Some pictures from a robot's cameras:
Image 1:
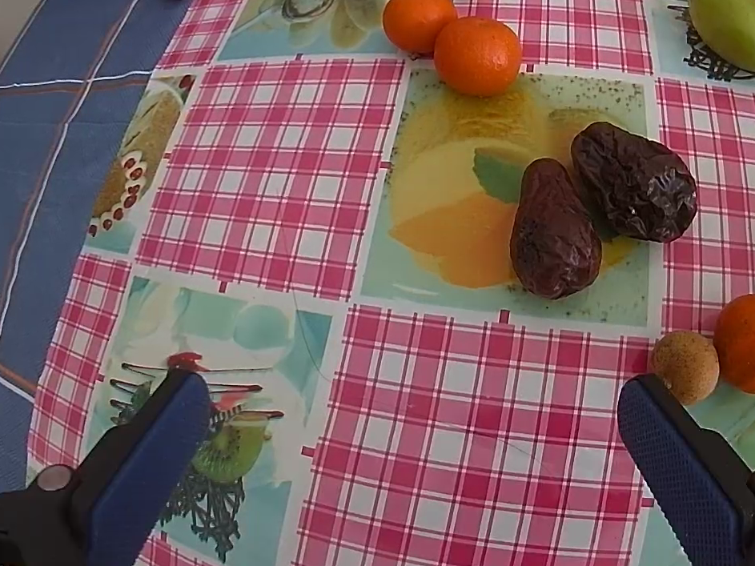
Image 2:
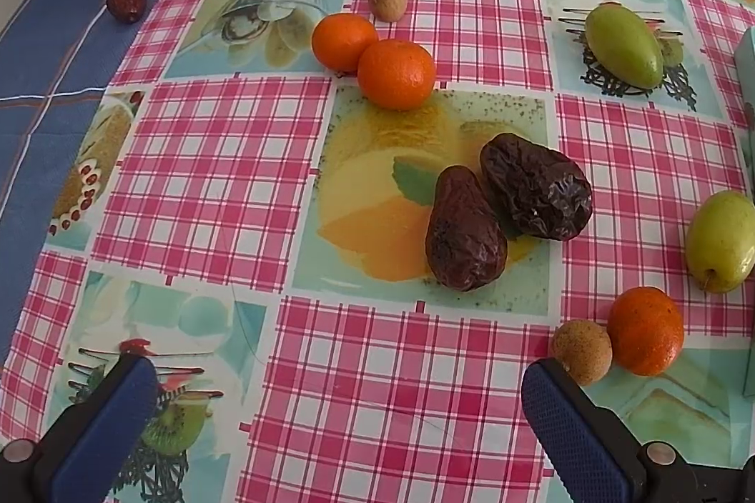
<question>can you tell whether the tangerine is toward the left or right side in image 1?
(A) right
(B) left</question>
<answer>(A)</answer>
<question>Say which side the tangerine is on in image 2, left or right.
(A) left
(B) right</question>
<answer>(B)</answer>
